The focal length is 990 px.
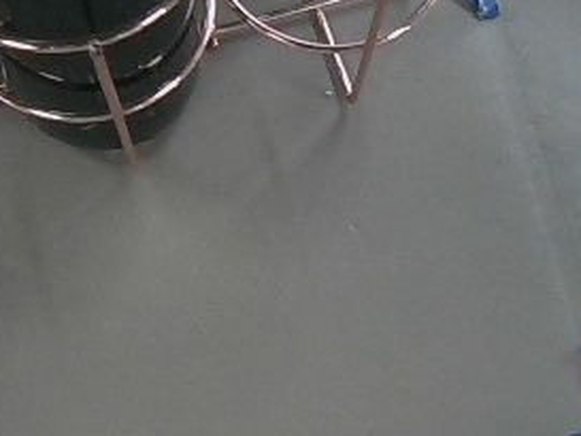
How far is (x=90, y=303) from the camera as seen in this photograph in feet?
1.204

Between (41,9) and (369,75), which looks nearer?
(41,9)

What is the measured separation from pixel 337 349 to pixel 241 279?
0.045 metres

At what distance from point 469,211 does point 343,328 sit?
2.71 inches

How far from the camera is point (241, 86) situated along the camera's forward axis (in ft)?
1.287

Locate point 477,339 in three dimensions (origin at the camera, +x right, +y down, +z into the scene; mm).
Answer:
(72, 47, 375)

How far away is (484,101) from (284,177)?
0.088 meters

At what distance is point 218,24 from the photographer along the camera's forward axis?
397 mm

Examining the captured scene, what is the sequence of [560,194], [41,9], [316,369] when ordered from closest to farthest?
[41,9], [316,369], [560,194]

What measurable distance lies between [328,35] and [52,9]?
0.144m

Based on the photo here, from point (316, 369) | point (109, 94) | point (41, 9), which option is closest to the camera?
point (41, 9)

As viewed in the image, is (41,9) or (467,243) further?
(467,243)

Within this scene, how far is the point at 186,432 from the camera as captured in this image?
358 mm

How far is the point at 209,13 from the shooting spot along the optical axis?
334mm

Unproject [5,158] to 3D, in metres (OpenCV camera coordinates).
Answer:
(-0.106, -0.022, 0.377)

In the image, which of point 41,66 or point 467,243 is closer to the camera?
point 41,66

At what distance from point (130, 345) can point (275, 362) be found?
53mm

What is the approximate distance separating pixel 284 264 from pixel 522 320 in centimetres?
9.5

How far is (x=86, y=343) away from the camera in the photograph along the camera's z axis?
14.30 inches

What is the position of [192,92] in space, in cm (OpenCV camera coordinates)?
(-3.8, -4.9, 39.0)

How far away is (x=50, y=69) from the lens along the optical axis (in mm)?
312

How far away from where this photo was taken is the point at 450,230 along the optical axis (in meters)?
0.384

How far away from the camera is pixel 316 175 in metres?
0.386
